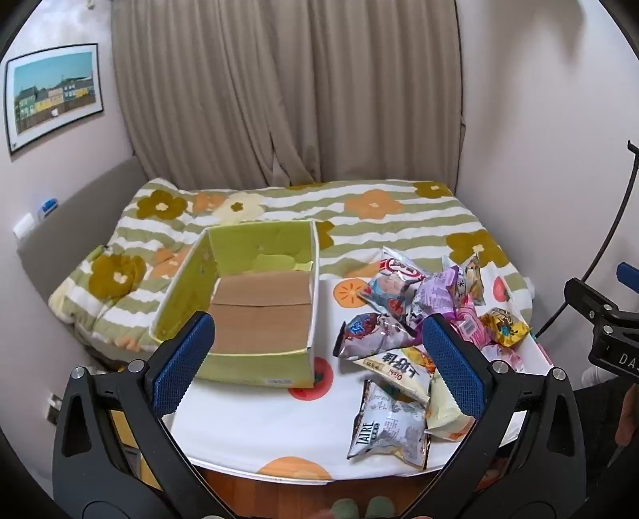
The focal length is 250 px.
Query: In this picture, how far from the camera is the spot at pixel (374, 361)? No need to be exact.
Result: approximately 32 cm
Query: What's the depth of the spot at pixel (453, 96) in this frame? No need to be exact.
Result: approximately 113 cm
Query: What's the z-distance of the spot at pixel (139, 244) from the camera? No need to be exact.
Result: approximately 94 cm
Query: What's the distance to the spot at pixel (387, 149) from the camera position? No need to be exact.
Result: approximately 147 cm
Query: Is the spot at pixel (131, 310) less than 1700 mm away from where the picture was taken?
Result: yes
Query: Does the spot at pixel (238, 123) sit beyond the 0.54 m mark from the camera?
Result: yes
